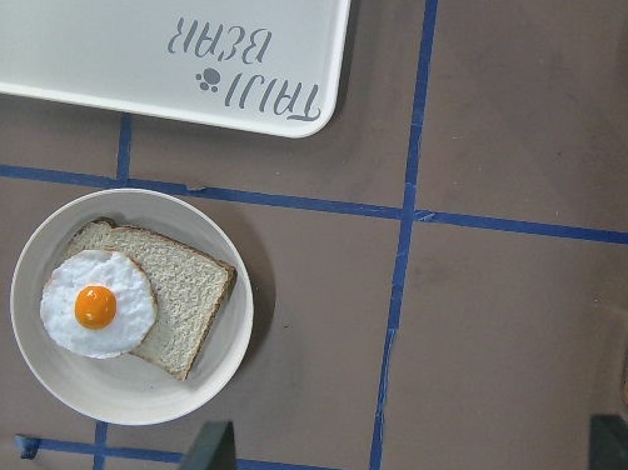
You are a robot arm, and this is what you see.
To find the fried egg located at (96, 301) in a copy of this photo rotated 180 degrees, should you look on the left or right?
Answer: right
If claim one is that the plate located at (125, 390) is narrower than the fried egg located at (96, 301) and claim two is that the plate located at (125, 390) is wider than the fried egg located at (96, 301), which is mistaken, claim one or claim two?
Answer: claim one
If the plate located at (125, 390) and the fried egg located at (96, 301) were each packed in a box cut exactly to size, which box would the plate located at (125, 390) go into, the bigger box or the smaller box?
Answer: the bigger box
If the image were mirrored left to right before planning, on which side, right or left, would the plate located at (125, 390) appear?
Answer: right
